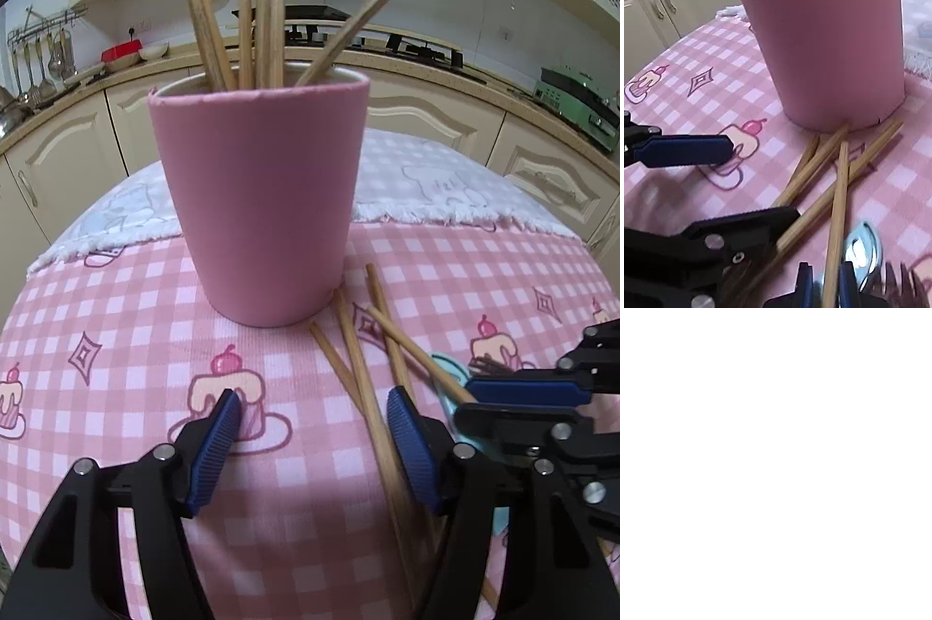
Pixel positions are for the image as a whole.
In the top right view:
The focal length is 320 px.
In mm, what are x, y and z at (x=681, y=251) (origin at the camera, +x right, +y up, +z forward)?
(-34, -32, 101)

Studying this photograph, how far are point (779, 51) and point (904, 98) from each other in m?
0.084

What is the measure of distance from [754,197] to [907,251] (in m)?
0.084

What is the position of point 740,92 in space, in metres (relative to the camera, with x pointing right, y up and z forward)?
(-0.028, 0.045, 0.232)

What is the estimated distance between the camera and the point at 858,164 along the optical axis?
15.8cm

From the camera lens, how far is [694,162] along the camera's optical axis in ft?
0.593

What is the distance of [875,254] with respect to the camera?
12.8 cm

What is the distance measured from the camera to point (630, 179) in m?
0.214

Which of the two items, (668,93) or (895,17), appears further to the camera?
(668,93)

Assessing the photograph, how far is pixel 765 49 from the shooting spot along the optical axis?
6.32 inches

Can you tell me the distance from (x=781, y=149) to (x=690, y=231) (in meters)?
0.087

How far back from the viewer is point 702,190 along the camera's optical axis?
18.5 cm

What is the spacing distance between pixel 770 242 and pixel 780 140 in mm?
70

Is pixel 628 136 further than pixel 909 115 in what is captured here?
No

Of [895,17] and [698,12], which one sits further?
[698,12]

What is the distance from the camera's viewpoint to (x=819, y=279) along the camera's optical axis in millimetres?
130

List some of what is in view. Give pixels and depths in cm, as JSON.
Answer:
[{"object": "pink cup", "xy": [822, 24], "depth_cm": 12.8}, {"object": "spoon", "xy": [864, 255], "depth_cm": 12.9}]

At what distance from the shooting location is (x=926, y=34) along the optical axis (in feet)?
0.704
